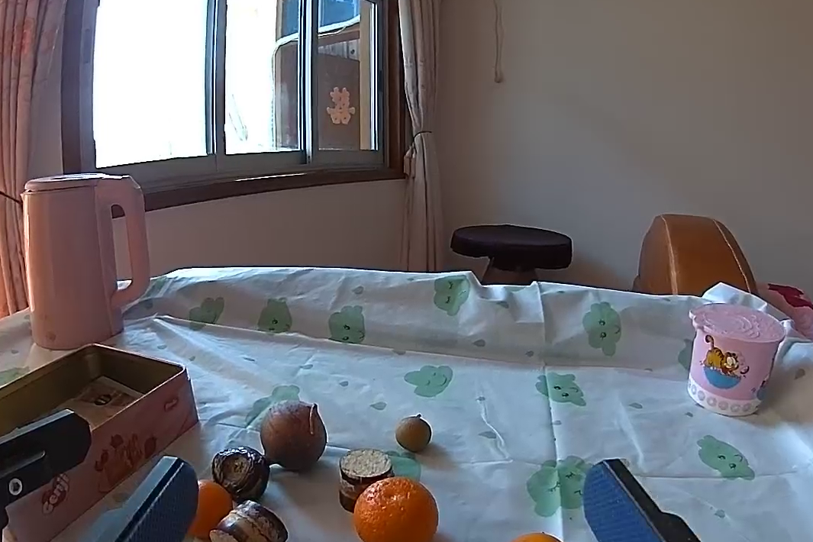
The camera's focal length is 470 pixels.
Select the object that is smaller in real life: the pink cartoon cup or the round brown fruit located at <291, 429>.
The round brown fruit.

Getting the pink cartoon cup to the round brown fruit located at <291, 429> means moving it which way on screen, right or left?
Left.

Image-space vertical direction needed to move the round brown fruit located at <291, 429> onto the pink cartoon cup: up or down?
Up.

